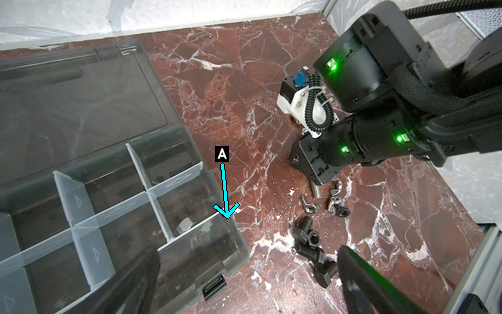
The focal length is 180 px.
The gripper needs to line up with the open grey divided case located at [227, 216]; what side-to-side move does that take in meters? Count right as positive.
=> -0.029
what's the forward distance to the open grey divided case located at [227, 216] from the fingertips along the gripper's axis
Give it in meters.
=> 0.117
